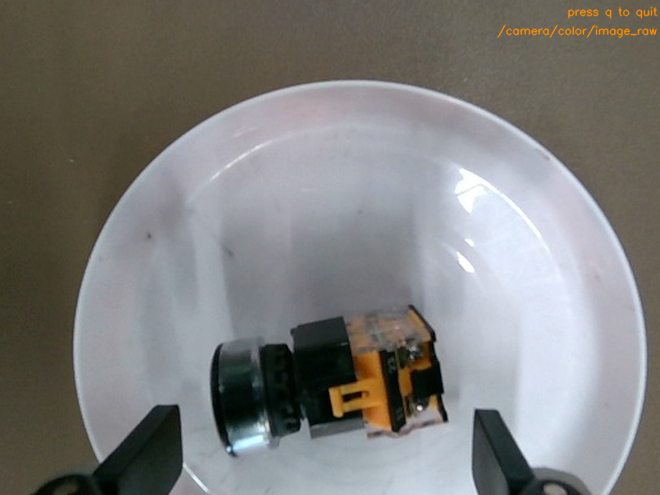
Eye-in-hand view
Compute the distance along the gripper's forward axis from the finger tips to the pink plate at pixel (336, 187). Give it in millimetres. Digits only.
13

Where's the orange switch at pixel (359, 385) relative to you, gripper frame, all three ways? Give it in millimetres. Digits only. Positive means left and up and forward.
[-9, +19, -16]

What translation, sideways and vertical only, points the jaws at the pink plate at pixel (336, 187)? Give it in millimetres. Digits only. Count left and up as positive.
[-1, +77]

